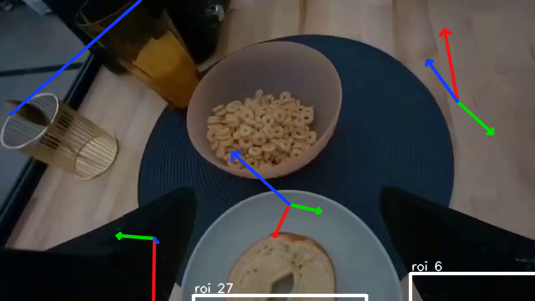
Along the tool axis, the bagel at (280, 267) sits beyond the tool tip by 10 cm.
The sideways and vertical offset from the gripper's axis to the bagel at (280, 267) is 0 cm left and 12 cm down.
